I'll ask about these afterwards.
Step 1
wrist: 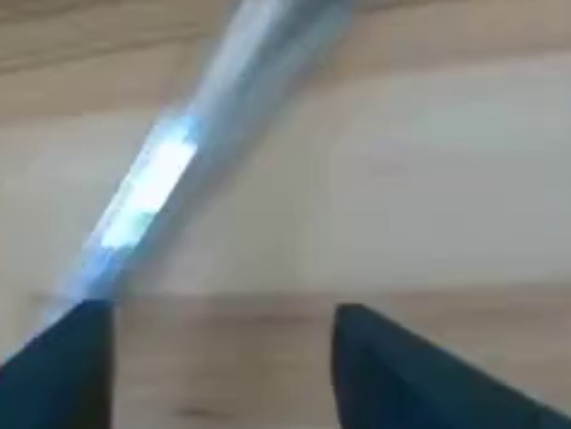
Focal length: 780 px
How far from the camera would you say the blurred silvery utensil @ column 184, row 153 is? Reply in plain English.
Along the camera's viewing axis, the blurred silvery utensil @ column 184, row 153 is 15.0 cm out.
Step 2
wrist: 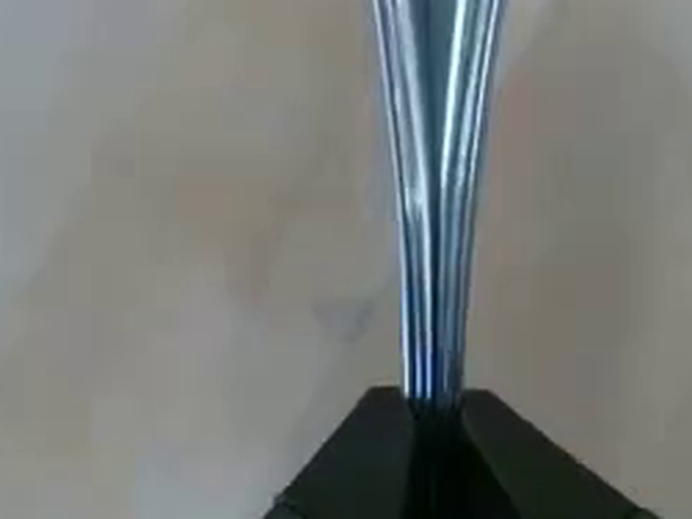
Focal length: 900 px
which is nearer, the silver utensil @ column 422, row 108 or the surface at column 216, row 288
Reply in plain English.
Measured from the camera, the closer of the silver utensil @ column 422, row 108 and the surface at column 216, row 288 is the silver utensil @ column 422, row 108.
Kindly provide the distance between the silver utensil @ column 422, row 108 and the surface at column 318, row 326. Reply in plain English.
A string stretched from the silver utensil @ column 422, row 108 to the surface at column 318, row 326 would measure 4.5 cm.
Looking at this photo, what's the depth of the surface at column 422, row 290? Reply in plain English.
The surface at column 422, row 290 is at a depth of 10.1 cm.
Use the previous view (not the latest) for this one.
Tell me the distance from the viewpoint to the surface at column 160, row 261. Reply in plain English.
The depth of the surface at column 160, row 261 is 14.5 cm.
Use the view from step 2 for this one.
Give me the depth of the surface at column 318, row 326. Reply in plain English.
From the lens, the surface at column 318, row 326 is about 13.2 cm away.
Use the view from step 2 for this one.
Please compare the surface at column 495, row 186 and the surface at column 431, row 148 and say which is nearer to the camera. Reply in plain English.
Comparing how far the surface at column 495, row 186 and the surface at column 431, row 148 are from the camera, the nearer is the surface at column 431, row 148.
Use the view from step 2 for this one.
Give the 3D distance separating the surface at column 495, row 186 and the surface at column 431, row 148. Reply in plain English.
The real-world distance between the surface at column 495, row 186 and the surface at column 431, row 148 is approximately 3.4 cm.
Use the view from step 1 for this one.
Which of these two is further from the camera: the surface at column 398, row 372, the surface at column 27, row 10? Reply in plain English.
Comparing how far the surface at column 398, row 372 and the surface at column 27, row 10 are from the camera, the farther is the surface at column 27, row 10.
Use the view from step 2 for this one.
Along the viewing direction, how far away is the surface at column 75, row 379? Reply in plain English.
The range from the camera to the surface at column 75, row 379 is 13.4 cm.
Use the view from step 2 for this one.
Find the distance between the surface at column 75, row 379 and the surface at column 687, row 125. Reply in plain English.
Taking depth into account, the surface at column 75, row 379 and the surface at column 687, row 125 are 9.8 cm apart.
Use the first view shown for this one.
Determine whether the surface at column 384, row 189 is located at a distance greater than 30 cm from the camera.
No.
